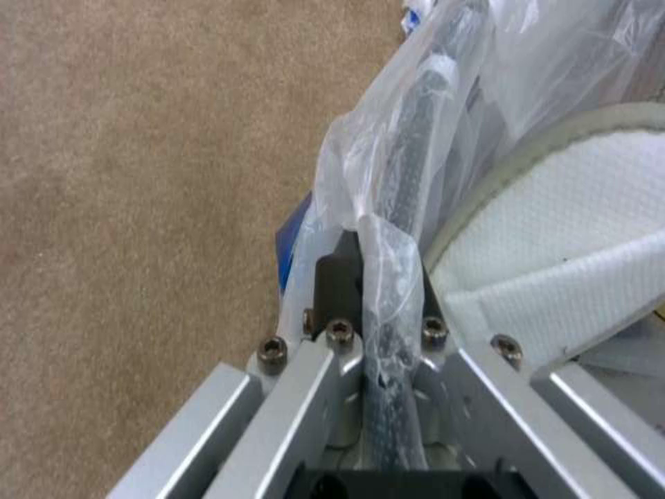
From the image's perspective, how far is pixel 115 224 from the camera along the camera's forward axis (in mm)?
373

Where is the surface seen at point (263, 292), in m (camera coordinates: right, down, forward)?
(-0.079, 0.036, 0.389)

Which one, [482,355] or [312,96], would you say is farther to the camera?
[312,96]

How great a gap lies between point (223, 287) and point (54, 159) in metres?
0.223

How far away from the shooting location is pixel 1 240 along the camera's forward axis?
13.41 inches

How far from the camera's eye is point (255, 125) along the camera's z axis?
0.464m

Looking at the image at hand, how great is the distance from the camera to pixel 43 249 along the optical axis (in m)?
0.346

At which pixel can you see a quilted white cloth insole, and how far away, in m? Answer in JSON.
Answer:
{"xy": [569, 229], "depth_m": 0.173}

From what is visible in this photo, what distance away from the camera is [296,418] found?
7.1cm

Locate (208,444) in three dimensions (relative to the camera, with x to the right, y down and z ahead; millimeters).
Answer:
(-25, 30, 69)

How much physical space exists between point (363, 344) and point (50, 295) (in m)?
0.368

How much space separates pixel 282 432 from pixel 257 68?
48.8 centimetres

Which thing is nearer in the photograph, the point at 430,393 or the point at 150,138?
the point at 430,393

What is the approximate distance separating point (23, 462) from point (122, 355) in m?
0.094

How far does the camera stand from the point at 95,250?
14.06 inches

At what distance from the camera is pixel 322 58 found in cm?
53.0

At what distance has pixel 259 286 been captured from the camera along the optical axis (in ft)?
1.284

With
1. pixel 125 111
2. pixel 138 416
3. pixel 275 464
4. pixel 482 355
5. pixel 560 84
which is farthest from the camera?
pixel 125 111
